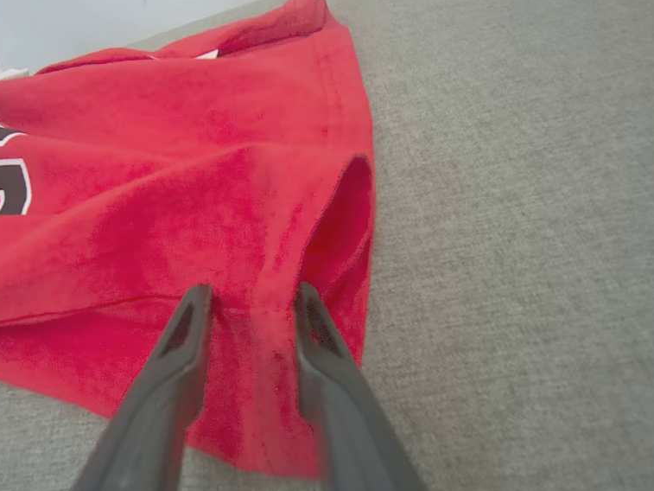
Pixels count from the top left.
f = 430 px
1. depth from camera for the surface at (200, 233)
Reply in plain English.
It's about 12.6 centimeters away.
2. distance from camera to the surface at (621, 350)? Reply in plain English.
10.8 centimeters.
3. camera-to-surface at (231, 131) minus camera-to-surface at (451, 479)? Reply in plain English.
The surface at (231, 131) is farther by 8.5 centimeters.
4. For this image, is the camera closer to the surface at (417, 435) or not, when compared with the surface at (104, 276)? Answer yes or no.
yes
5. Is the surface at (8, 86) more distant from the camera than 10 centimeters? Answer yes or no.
yes
